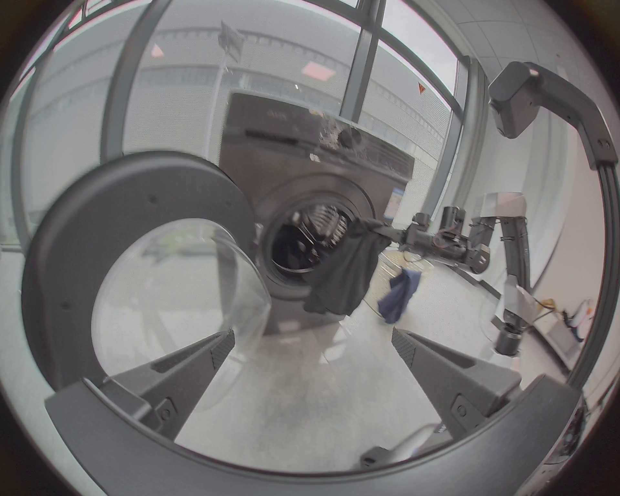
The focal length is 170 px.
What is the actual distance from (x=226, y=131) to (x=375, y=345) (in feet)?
3.331

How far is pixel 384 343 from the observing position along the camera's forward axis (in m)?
0.772

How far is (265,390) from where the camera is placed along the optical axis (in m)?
0.477

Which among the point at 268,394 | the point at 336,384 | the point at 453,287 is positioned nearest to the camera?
the point at 268,394

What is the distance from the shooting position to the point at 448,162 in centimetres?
148.2

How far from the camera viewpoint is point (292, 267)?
68.1 cm

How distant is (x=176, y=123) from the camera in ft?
2.194

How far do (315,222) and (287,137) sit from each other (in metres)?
0.502

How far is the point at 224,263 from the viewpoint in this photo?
252mm

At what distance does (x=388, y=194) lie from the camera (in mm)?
511

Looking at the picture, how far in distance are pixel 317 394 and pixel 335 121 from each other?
0.869 m

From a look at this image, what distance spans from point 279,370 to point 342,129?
0.820 m

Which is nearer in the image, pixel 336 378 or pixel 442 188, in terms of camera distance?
pixel 336 378

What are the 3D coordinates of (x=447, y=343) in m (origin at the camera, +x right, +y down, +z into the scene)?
(0.900, 0.623, 0.802)

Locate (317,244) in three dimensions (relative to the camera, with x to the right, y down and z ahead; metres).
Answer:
(0.043, -0.019, 0.852)

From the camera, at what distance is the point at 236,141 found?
30.0 centimetres

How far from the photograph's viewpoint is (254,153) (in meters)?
0.327

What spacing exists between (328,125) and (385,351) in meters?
0.967

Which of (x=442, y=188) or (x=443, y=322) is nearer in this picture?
(x=443, y=322)

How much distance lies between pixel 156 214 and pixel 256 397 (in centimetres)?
63.8

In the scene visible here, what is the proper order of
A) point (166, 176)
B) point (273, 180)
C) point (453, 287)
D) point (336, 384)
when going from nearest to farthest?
point (166, 176) → point (273, 180) → point (336, 384) → point (453, 287)

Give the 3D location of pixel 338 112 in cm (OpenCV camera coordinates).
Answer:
(20.6, -94.5, 96.8)

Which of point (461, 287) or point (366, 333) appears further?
point (461, 287)
